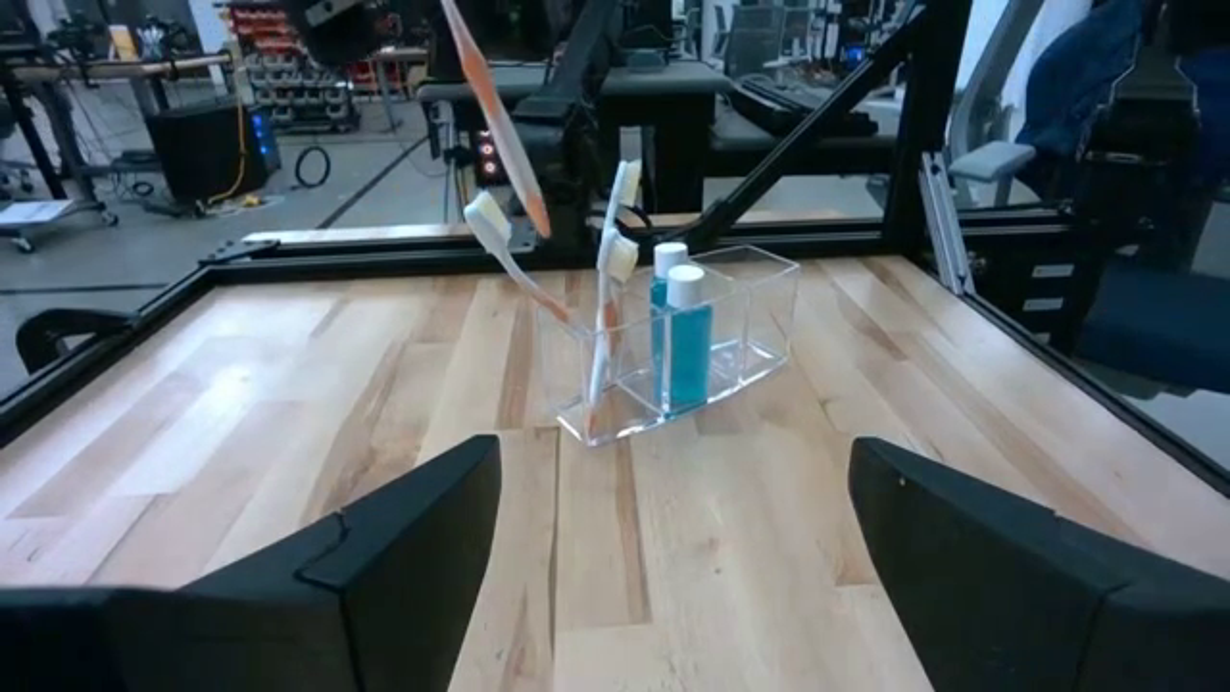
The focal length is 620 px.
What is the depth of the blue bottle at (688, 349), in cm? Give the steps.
True span ≈ 9.6 cm
Opposite edges: (688, 408), (690, 266)
Span in the image = √((690 − 688)² + (408 − 266)²) = 142 px
Depth = focal length × true span / span in the image = 620 × 9.6 / 142 = 41.9 cm
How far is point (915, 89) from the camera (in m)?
0.585
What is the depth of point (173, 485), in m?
0.359
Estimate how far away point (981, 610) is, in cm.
7.4
